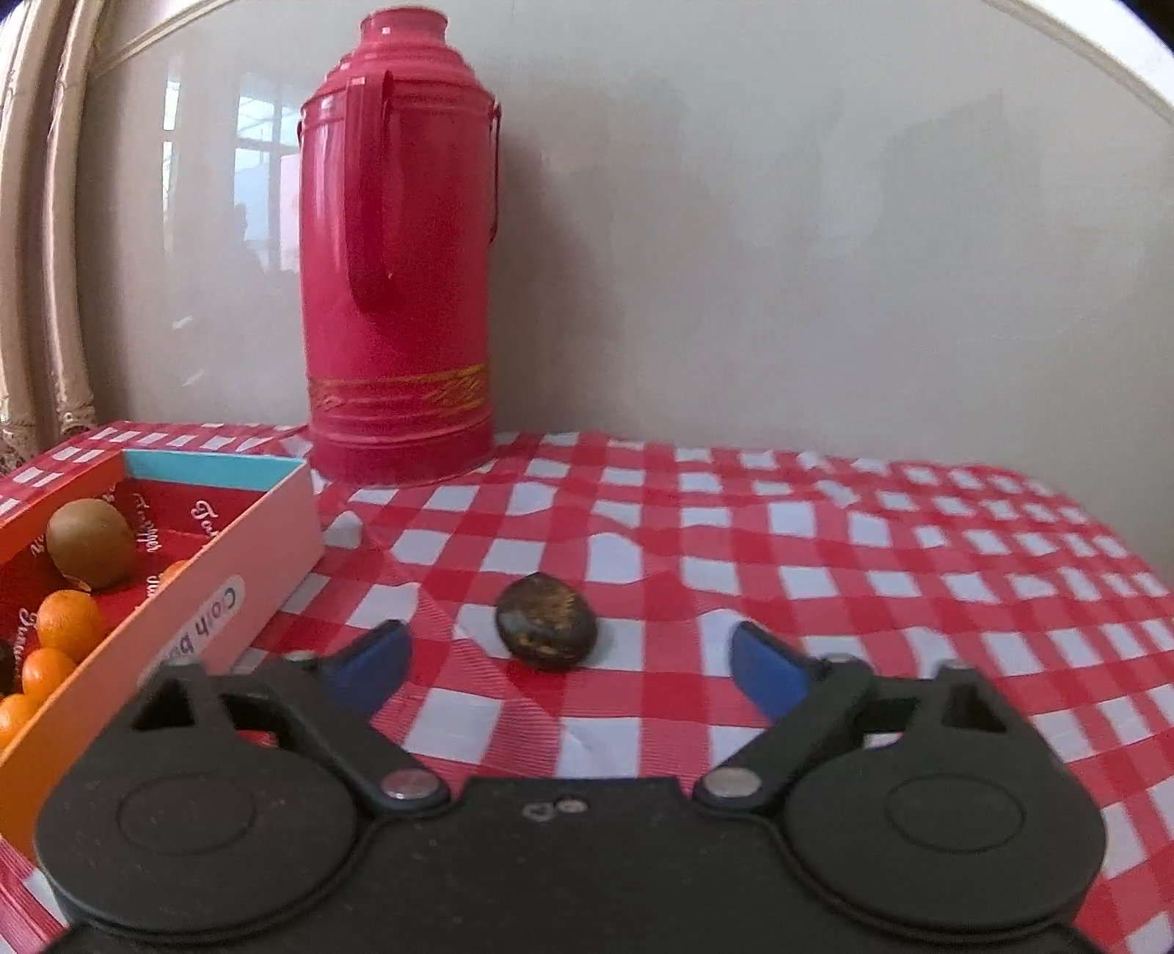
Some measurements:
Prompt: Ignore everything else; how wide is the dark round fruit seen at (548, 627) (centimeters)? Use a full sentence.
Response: The dark round fruit seen at (548, 627) is approximately 4.2 centimeters in width.

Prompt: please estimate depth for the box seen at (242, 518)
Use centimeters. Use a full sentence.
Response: Measured from the camera, the box seen at (242, 518) is 20.1 centimeters away.

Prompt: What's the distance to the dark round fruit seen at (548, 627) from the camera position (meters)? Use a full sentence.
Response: Seen from the camera, the dark round fruit seen at (548, 627) lies at a depth of 0.207 meters.

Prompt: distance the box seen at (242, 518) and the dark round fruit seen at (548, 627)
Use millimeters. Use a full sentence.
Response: Going straight from the box seen at (242, 518) to the dark round fruit seen at (548, 627) covers 137 millimeters.

